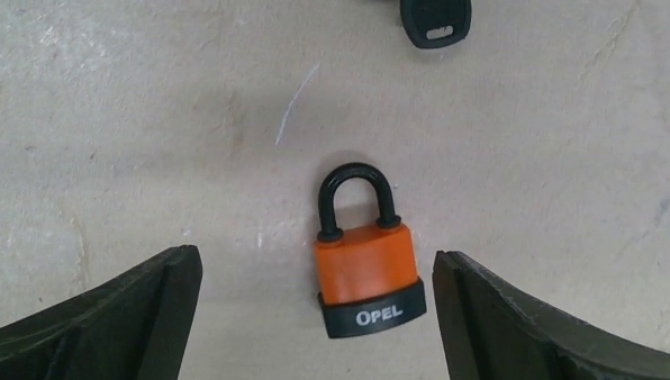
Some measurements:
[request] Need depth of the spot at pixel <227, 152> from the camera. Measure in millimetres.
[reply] Around 197 mm.
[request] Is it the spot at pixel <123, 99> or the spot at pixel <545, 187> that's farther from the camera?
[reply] The spot at pixel <545, 187>.
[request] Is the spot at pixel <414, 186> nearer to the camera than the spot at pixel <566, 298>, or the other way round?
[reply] The spot at pixel <414, 186>.
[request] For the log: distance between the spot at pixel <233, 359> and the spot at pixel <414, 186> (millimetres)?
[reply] Around 116 mm.
